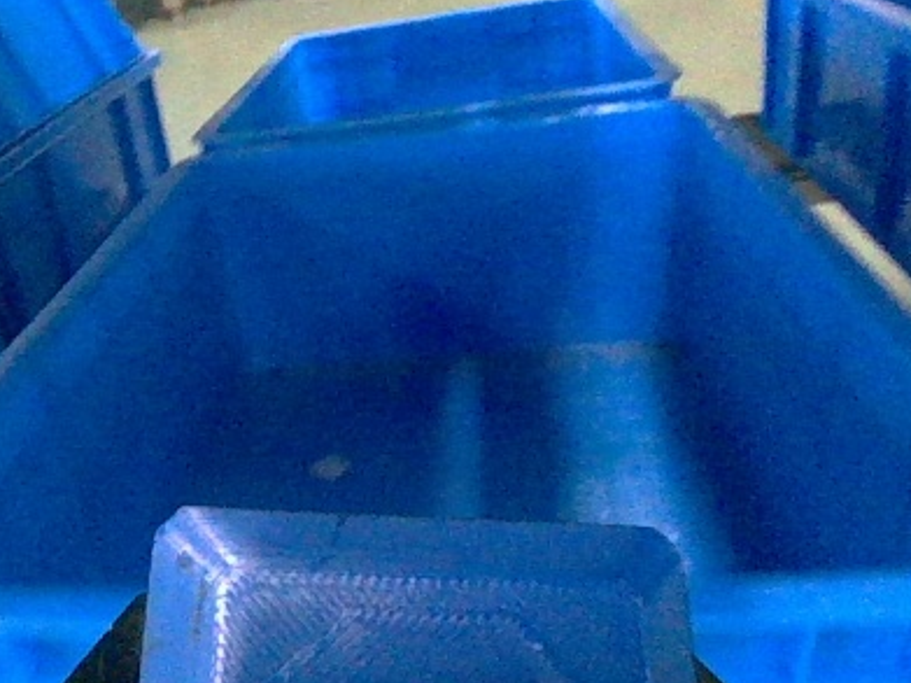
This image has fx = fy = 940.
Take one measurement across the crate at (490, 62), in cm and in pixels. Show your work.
Real size ≈ 33.9 cm
Edge pixels: (235, 94), (652, 42)
Size in the image = √((652 - 235)² + (94 - 42)²) = 420 px
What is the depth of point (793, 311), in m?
0.38
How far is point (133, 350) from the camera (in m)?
0.48
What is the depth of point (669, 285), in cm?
58.3
